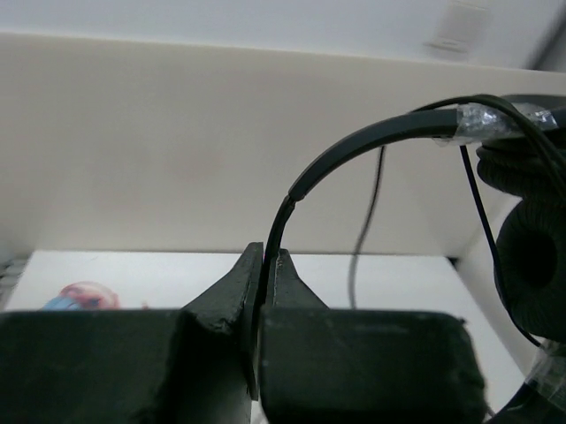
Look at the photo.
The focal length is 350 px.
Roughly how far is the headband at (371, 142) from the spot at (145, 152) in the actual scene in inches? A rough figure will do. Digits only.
25
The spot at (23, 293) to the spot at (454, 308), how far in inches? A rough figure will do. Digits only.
39
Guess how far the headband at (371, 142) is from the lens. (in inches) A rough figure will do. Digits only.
5
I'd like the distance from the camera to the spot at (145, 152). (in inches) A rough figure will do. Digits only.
26
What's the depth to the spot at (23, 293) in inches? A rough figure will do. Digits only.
28
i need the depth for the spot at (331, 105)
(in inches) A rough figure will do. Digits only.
26
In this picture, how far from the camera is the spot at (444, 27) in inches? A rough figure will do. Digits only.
24
